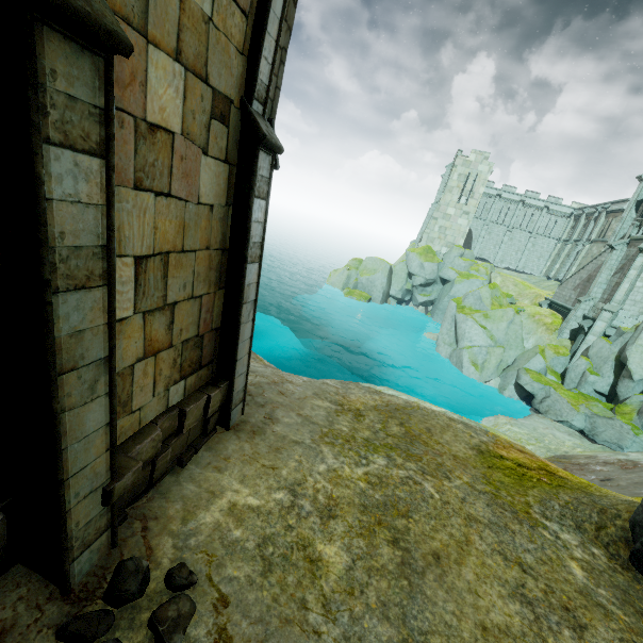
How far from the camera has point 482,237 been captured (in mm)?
57865

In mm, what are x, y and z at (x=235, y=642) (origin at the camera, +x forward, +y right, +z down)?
(3940, -1021, 3820)

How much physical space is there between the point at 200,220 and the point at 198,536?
15.8 ft

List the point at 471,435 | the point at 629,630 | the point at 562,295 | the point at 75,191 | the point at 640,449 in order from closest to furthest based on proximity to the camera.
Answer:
the point at 75,191
the point at 629,630
the point at 471,435
the point at 640,449
the point at 562,295

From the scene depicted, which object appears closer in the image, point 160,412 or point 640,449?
point 160,412

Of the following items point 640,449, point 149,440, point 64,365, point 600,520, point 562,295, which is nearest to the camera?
point 64,365

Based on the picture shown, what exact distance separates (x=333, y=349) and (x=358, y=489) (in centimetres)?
2699

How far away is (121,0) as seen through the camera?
3.32m

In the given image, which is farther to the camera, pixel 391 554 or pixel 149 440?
pixel 391 554

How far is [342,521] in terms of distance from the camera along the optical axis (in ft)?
19.8

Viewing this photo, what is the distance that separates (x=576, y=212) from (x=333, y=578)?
66.1m

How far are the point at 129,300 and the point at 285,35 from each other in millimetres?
5566

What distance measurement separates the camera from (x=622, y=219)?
32037 mm

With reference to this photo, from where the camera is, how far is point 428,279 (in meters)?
46.2

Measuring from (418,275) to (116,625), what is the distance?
46354 mm

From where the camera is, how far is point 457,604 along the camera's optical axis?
17.2ft

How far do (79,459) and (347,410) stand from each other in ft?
24.6

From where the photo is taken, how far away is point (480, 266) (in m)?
44.6

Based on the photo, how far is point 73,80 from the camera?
2725 mm

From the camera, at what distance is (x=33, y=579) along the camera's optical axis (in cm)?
381

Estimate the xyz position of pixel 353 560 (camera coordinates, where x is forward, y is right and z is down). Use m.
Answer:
(5.43, 0.52, 3.87)

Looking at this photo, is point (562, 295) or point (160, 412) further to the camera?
point (562, 295)

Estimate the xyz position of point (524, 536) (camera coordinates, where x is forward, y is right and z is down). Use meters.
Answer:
(6.88, 4.11, 4.36)
